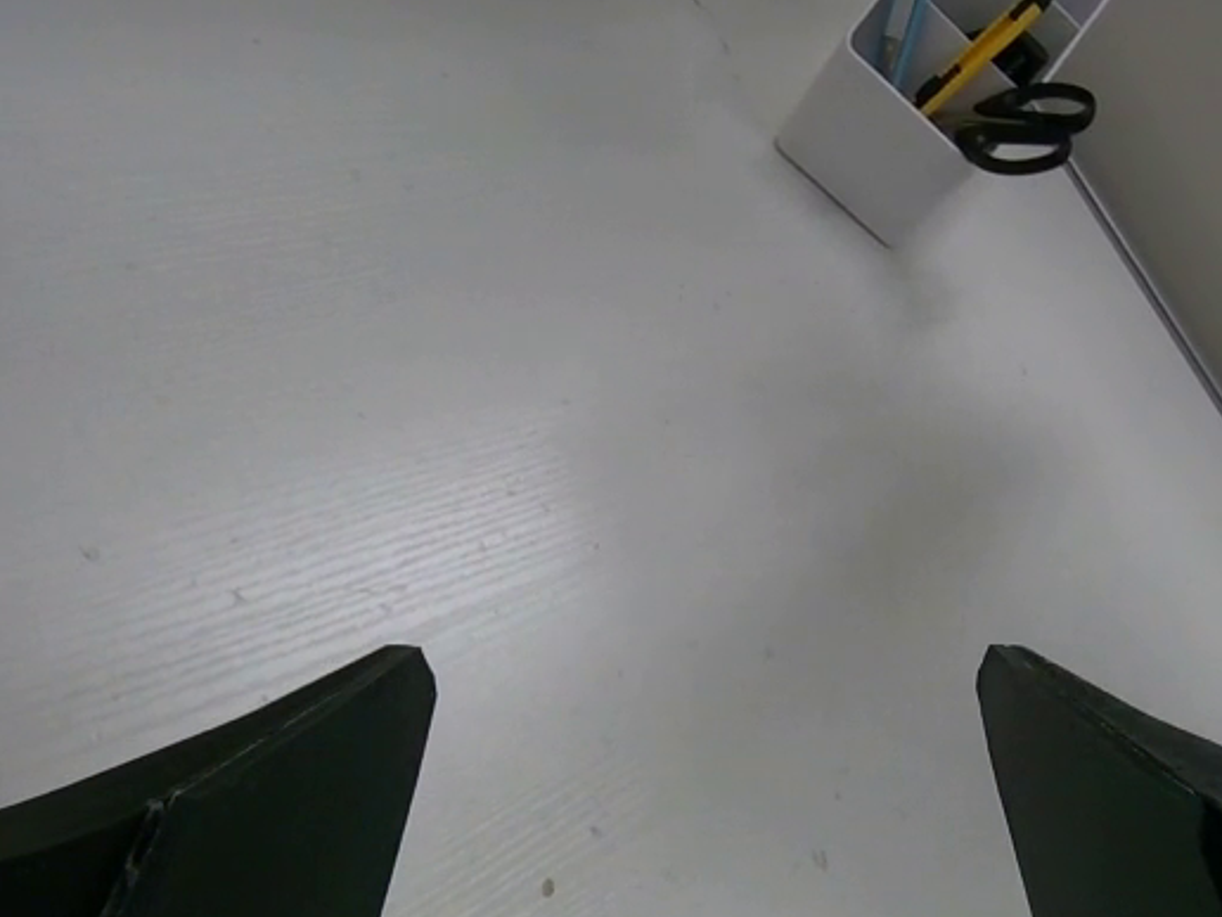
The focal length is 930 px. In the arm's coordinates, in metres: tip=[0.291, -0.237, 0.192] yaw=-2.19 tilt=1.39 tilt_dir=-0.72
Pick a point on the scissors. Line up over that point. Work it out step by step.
Scissors: pixel (1040, 117)
Going straight down, the gripper lands at: (448, 849)
Gap right in the picture ~ 0.214 m
Gap up in the picture ~ 0.344 m
Picture right, in the arm's axes = (cos(yaw), sin(yaw)) = (cos(-2.19), sin(-2.19)) = (-0.580, -0.814)
Picture up, in the arm's axes = (-sin(yaw), cos(yaw)) = (0.814, -0.580)
Move = gap right * picture right + gap up * picture up = 0.214 * (-0.580, -0.814) + 0.344 * (0.814, -0.580) = (0.156, -0.374) m
Goal = tip + move = (0.291, -0.237) + (0.156, -0.374) = (0.447, -0.611) m
Distance to move = sqrt(0.156**2 + (-0.374)**2) = 0.405 m
Already lined up (within 0.02 m)? 0.405 >= 0.02, so no
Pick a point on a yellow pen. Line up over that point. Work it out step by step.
Yellow pen: pixel (1002, 34)
Going straight down, the gripper lands at: (448, 849)
Gap right in the picture ~ 0.186 m
Gap up in the picture ~ 0.375 m
Picture right, in the arm's axes = (cos(yaw), sin(yaw)) = (cos(-2.19), sin(-2.19)) = (-0.580, -0.814)
Picture up, in the arm's axes = (-sin(yaw), cos(yaw)) = (0.814, -0.580)
Move = gap right * picture right + gap up * picture up = 0.186 * (-0.580, -0.814) + 0.375 * (0.814, -0.580) = (0.197, -0.369) m
Goal = tip + move = (0.291, -0.237) + (0.197, -0.369) = (0.488, -0.606) m
Distance to move = sqrt(0.197**2 + (-0.369)**2) = 0.418 m
Already lined up (within 0.02 m)? 0.418 >= 0.02, so no
